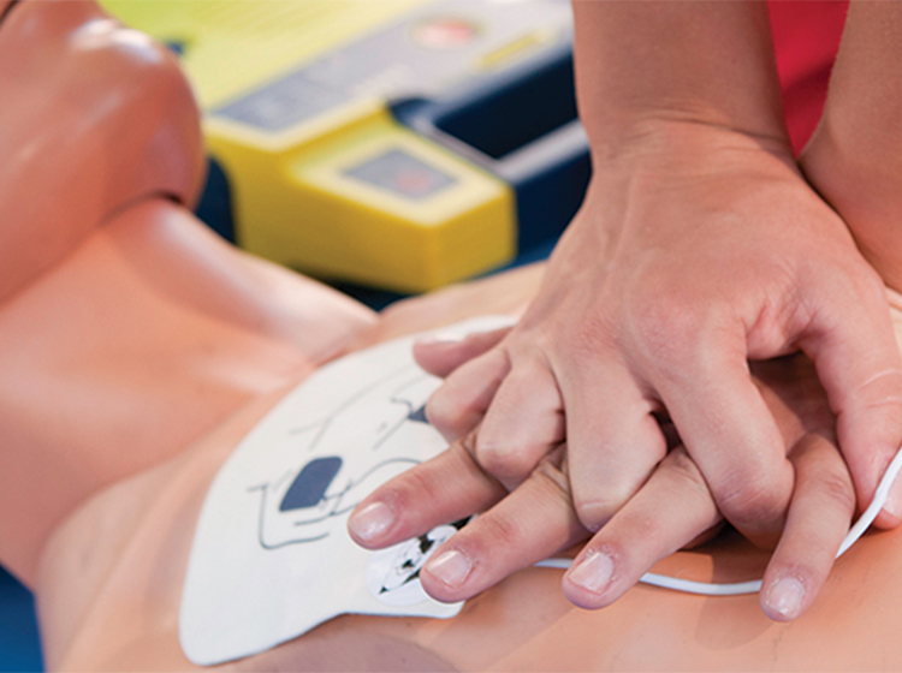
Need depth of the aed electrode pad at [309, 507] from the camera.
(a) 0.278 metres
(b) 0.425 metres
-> (b)
